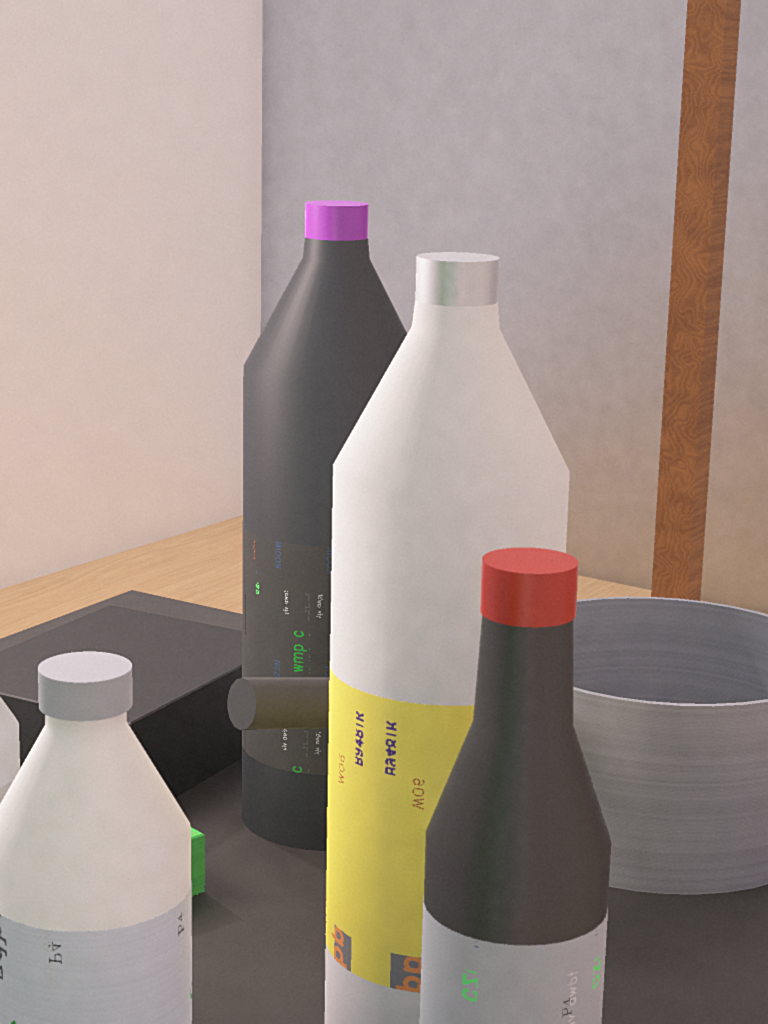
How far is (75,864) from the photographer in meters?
0.576

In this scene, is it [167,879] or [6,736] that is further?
[6,736]

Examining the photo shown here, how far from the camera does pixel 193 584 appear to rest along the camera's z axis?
14.653ft

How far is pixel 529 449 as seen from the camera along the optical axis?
2.162 ft

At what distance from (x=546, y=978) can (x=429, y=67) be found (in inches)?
165.21

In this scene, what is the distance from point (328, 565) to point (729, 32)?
9.520 ft

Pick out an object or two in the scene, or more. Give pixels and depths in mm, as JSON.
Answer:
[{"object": "bottle", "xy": [93, 864], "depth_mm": 577}]

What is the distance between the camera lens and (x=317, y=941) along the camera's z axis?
81.4cm

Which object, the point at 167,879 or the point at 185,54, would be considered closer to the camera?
the point at 167,879

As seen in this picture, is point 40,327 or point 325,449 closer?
point 325,449

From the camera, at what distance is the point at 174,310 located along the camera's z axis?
4747mm

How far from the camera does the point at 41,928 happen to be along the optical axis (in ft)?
1.908

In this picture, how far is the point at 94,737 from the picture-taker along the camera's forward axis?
1.925ft

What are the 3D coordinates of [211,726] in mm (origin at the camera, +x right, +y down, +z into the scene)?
(-92, 115, 984)

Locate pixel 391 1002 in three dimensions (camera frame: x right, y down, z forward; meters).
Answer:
(0.003, 0.186, 0.697)

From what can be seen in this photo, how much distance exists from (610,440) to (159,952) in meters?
3.958

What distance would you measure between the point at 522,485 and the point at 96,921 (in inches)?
8.24

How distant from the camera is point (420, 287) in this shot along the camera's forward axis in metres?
0.663
